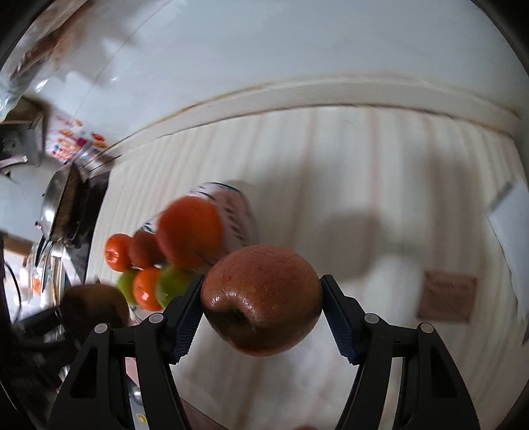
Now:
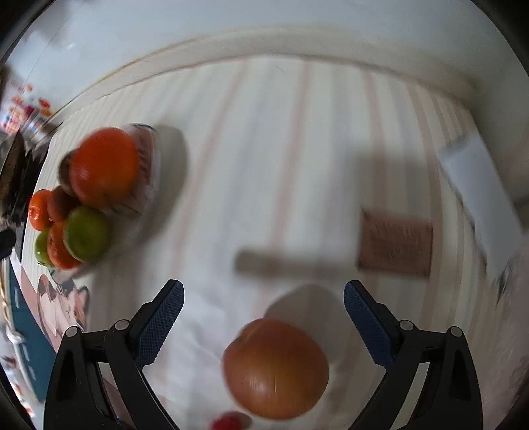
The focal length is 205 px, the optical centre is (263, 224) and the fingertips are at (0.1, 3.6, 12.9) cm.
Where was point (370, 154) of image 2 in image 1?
[432, 212]
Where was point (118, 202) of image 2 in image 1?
[210, 258]
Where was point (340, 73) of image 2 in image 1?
[404, 122]
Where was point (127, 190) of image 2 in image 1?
[221, 250]
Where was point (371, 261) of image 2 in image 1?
[426, 311]
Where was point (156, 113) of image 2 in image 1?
[234, 164]
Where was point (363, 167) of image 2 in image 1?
[426, 227]
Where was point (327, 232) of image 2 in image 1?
[395, 290]
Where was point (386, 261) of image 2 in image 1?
[438, 311]
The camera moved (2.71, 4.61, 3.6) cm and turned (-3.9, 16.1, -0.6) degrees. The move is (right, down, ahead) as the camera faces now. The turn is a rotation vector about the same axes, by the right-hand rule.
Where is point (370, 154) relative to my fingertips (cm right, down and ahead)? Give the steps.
Same point in image 1: (432, 212)
Lens distortion: too large to triangulate
Depth by eye ≈ 16.2 cm
Right of the camera ≈ 9.9 cm
Down from the camera ≈ -6.5 cm
Offset = (right, down, depth) − fingertips = (9.9, -6.5, 16.2) − (0.1, 3.6, 12.9) = (9.8, -10.1, 3.3) cm
Would the fingertips close on that exact spot? no
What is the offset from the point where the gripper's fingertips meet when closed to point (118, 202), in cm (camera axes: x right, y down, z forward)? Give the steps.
Same point in image 1: (210, 258)
Lens distortion: too large to triangulate
Depth by eye ≈ 16.2 cm
Right of the camera ≈ -14.1 cm
Down from the camera ≈ -2.1 cm
Offset = (right, down, depth) − fingertips = (-14.1, -2.1, 16.2) − (0.1, 3.6, 12.9) = (-14.2, -5.7, 3.3) cm
Would the fingertips close on that exact spot? no
